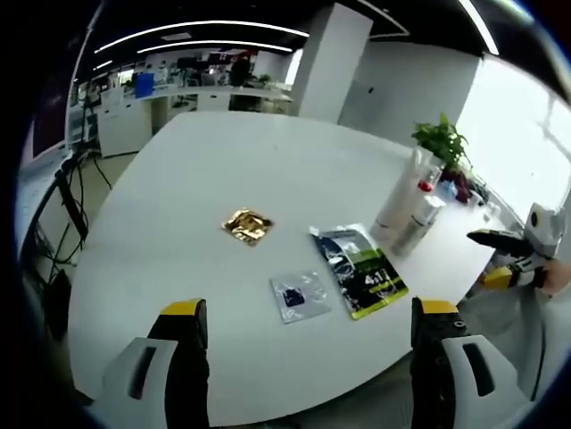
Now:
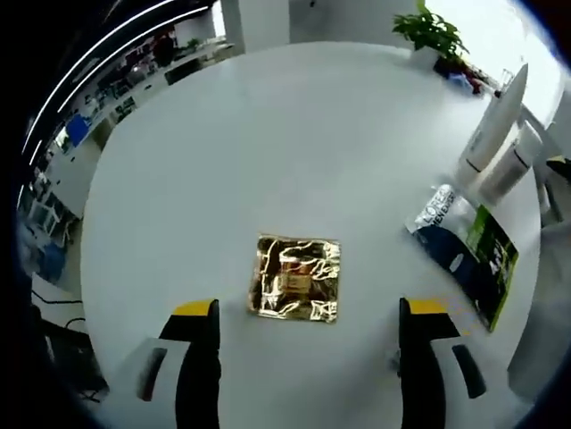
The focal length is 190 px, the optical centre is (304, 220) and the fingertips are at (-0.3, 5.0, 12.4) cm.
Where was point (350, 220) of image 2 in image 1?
[287, 220]
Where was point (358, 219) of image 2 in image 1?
[291, 221]
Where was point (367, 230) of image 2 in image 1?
[292, 226]
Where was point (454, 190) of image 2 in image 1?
[359, 232]
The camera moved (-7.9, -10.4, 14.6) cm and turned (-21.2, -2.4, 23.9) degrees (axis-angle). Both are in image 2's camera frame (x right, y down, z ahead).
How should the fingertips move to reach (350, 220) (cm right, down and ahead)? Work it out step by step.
Match in image 1: (287, 220)
Lens distortion: small
Corrected for the turn = (287, 220) rotated by (21.2, 2.4, -23.9) degrees = (280, 155)
Parallax in x = 280 - 350 = -70 px
Pixels from centre = 280 - 304 = -24 px
Depth = (focal length * move right - pixels from centre * move ahead) / parallax = (190 * (-7.9) - (-24) * 14.6) / (-70) = (-1501 - (-350.4)) / (-70) = -1150.6 / (-70) = 16.4 cm
Right of the camera = (x - centre x) * depth / focal length = (350 - 304) * 16.4 / 190 = 4.0 cm
Down from the camera = (y - centre y) * depth / focal length = (220 - 220) * 16.4 / 190 = 0.0 cm
From the fingertips = (right, down, depth) - fingertips = (4.0, 0.0, 16.4) - (-0.3, 5.0, 12.4) = (4.3, -5.0, 4.0) cm
Between the fingers? no
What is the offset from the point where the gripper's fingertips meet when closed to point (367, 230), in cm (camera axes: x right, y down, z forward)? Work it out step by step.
Match in image 1: (292, 226)
Lens distortion: small
Corrected for the turn = (292, 226) rotated by (21.2, 2.4, -23.9) degrees = (288, 158)
Parallax in x = 288 - 367 = -79 px
Pixels from centre = 288 - 304 = -16 px
Depth = (focal length * move right - pixels from centre * move ahead) / parallax = (190 * (-7.9) - (-16) * 14.6) / (-79) = (-1501 - (-233.6)) / (-79) = -1267.4 / (-79) = 16.0 cm
Right of the camera ~ 5.5 cm
Down from the camera ~ 0.9 cm
From the fingertips = (right, down, depth) - fingertips = (5.5, 0.9, 16.0) - (-0.3, 5.0, 12.4) = (5.8, -4.1, 3.6) cm
Between the fingers? no
